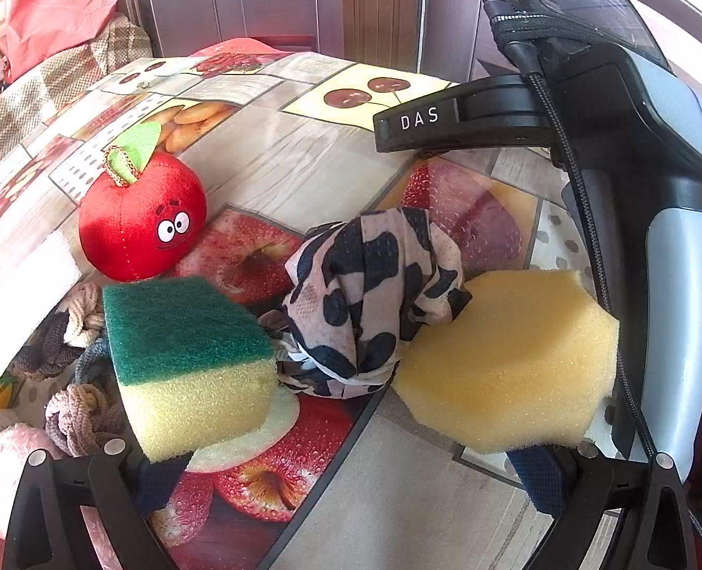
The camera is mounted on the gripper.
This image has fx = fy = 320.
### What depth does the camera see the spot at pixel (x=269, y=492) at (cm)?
about 9.0 centimeters

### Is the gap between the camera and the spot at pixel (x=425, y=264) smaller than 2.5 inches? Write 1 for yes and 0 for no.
0

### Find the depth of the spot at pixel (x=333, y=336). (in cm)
about 7.7 centimeters

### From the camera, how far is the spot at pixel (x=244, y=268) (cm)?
about 14.1 centimeters

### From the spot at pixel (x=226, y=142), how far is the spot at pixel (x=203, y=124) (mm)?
about 50 millimeters

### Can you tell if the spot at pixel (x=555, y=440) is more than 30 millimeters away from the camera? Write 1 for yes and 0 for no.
1

